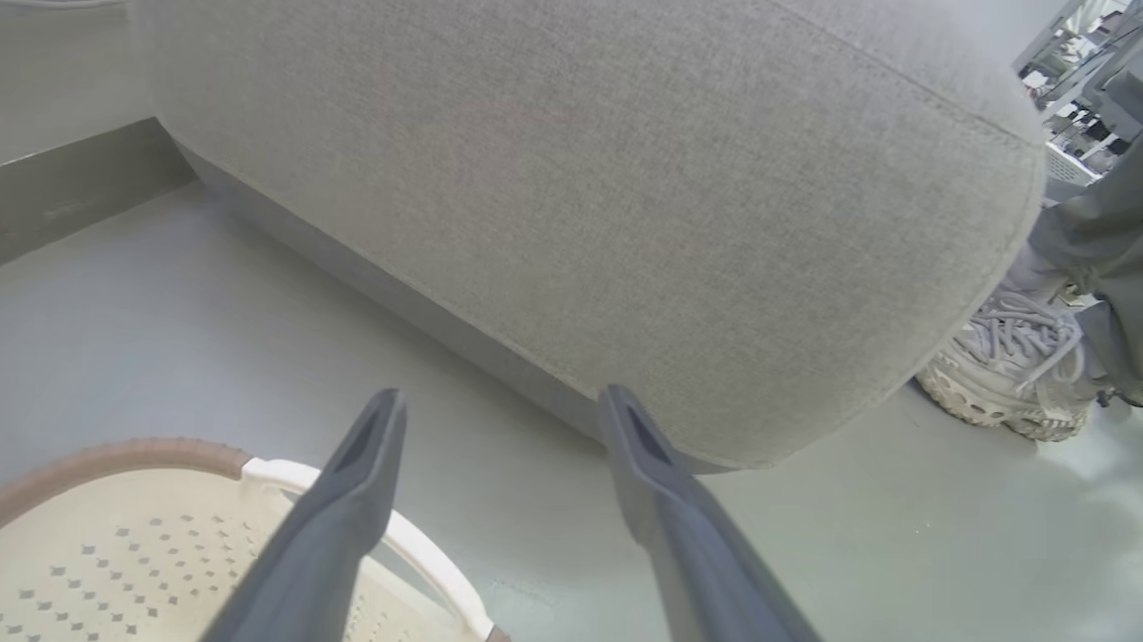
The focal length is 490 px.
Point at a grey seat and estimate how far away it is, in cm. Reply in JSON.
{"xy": [621, 187], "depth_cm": 23.3}
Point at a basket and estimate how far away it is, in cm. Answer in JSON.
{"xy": [76, 583], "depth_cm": 19.2}
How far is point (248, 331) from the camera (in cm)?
41.0
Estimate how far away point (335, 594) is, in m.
0.066
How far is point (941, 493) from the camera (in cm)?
54.5
